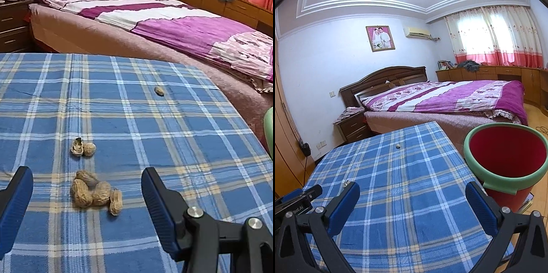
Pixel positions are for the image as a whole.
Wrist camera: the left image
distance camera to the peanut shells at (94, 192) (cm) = 21.4
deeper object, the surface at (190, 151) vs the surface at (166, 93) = surface at (166, 93)
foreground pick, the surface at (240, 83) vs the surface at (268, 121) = surface at (268, 121)
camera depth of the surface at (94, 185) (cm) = 22.7
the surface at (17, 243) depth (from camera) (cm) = 16.1
